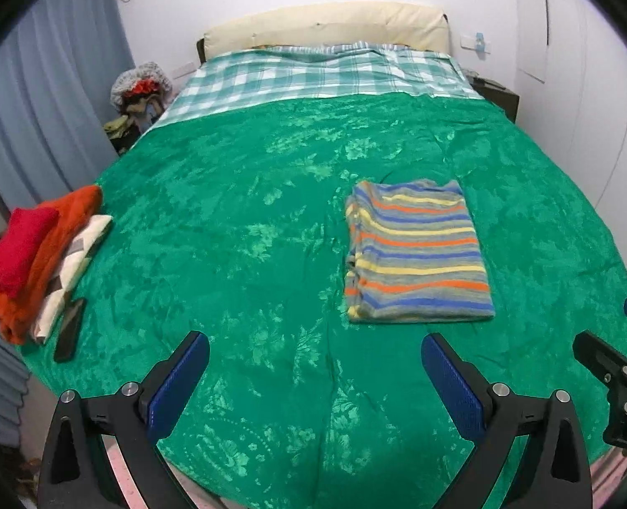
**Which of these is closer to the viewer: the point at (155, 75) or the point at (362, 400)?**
the point at (362, 400)

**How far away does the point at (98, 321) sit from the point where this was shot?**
13.5 in

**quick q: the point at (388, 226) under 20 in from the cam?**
yes

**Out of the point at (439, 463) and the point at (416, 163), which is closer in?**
the point at (439, 463)

